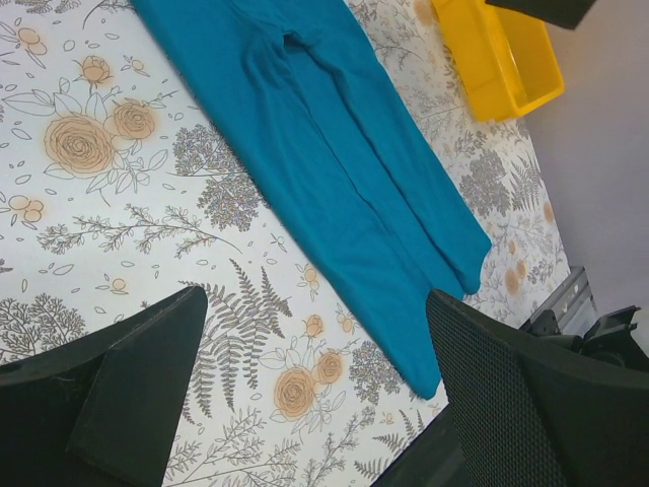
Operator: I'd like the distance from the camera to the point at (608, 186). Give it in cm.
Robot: Depth: 69.0 centimeters.
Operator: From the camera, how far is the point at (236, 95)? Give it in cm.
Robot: The camera is 32.5 centimeters from the point at (236, 95).
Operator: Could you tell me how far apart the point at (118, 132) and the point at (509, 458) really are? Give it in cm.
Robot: That's roughly 28.3 centimeters.
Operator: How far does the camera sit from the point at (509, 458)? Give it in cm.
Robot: Roughly 8.3 centimeters.
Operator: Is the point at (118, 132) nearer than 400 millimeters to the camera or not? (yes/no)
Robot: yes
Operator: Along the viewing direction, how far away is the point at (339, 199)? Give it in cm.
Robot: Somewhere near 38.0 centimeters.
